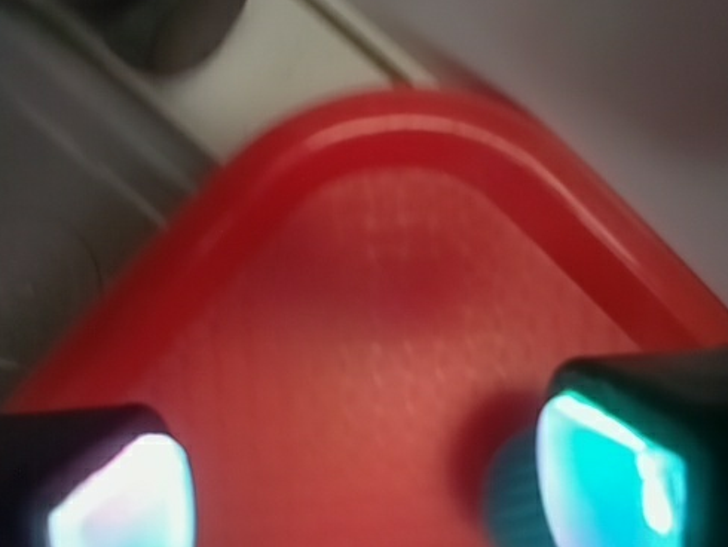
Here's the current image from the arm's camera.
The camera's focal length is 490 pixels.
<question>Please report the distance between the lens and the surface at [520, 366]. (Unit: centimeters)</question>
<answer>12.5 centimeters</answer>
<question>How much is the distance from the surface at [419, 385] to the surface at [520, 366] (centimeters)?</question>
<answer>2.7 centimeters</answer>
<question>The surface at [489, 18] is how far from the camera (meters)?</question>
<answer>0.125 meters</answer>
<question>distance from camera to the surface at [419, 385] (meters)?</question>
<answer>0.123 meters</answer>
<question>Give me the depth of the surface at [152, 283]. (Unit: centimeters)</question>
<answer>11.1 centimeters</answer>
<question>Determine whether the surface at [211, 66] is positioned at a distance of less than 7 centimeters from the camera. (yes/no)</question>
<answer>no</answer>
